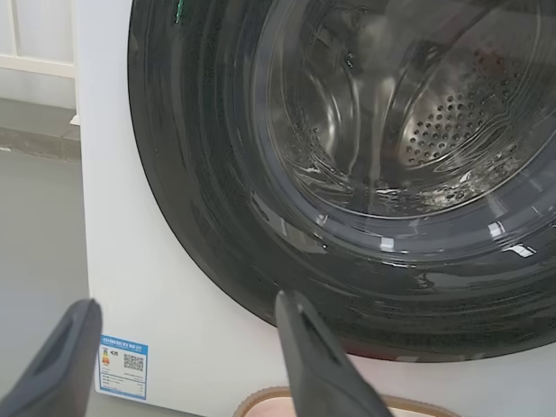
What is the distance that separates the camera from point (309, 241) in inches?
15.88

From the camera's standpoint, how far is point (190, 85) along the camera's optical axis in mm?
321

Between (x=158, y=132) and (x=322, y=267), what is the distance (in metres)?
0.19

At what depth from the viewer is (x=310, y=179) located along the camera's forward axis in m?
0.40

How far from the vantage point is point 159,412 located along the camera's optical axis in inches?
19.81

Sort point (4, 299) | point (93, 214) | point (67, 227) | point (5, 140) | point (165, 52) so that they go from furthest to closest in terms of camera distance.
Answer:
point (5, 140) → point (67, 227) → point (4, 299) → point (93, 214) → point (165, 52)

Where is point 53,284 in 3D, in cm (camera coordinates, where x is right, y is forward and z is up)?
(-34.4, 62.6, -11.7)

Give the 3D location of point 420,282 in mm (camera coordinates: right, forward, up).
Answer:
(120, 398, -64)

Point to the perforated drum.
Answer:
[454, 121]

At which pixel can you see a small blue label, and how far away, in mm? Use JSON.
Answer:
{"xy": [123, 367], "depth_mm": 487}

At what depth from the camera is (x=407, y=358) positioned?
41.6cm

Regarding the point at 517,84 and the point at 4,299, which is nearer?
the point at 517,84

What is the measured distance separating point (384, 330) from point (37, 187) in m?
0.76

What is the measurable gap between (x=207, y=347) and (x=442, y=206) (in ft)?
0.89

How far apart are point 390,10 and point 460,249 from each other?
0.667ft

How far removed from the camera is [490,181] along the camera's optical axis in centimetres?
40.1

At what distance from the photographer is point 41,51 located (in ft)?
3.28

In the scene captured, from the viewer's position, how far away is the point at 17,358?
0.50 m

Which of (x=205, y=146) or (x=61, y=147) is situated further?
(x=61, y=147)
